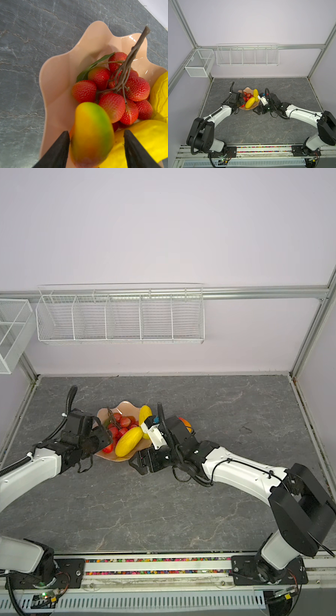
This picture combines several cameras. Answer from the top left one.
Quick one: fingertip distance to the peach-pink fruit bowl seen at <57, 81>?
approximately 3.0 inches
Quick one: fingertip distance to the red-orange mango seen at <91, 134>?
approximately 0.8 inches
